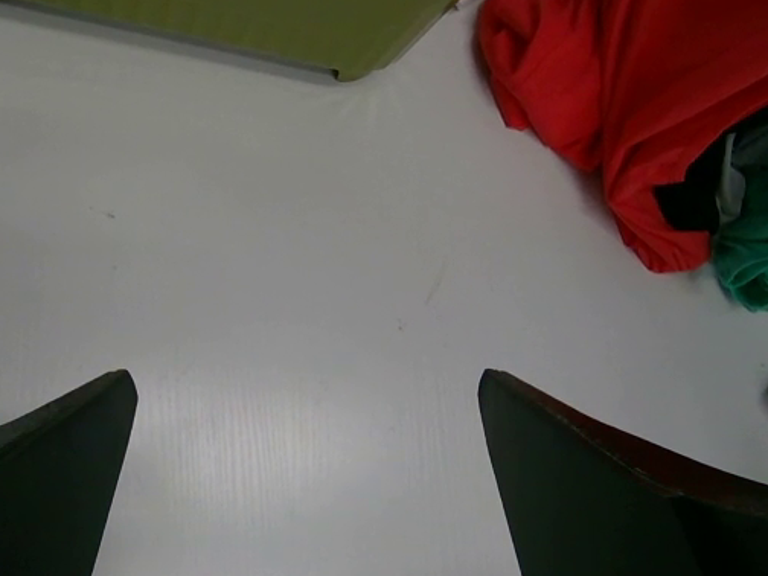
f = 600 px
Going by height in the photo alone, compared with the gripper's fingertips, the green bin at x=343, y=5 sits higher.
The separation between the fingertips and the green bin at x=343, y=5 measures 29.5 cm.
